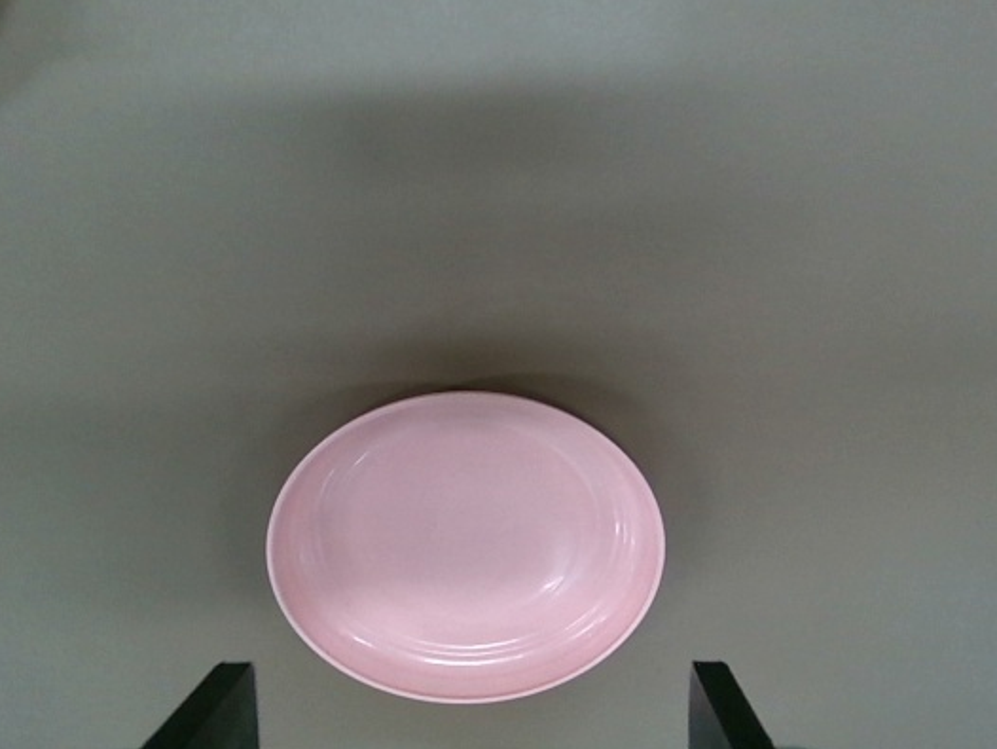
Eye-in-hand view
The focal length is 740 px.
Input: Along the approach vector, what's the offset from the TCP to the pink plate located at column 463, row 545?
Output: 22.1 centimetres.
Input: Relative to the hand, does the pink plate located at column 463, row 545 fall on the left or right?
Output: Left.
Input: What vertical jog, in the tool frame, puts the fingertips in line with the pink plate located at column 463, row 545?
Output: 3.3 centimetres down.
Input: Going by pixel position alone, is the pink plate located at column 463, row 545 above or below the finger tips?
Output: Above.
